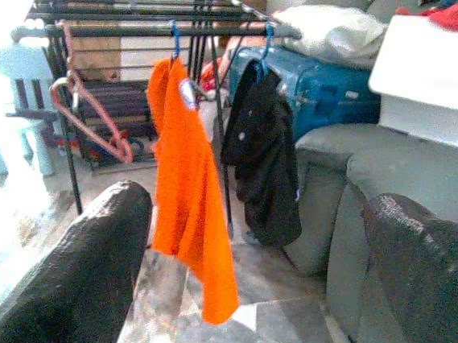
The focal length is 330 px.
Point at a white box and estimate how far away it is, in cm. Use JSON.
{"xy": [428, 73], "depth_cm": 81.7}
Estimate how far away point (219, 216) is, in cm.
60.9
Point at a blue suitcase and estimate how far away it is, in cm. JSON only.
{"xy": [323, 88], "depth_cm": 93.5}
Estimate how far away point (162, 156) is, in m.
0.649
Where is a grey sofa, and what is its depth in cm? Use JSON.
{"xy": [349, 201], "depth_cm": 81.3}
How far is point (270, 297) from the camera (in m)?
1.048
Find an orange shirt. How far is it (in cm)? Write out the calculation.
Pixel: (187, 184)
Opposite edges: (159, 61), (204, 320)
Span in the image = sqrt((204 - 159)^2 + (320 - 61)^2) = 263 px
Real span ≈ 53.0 cm
Depth = focal length * real span / span in the image = 330 * 53.0 / 263 = 66.5 cm
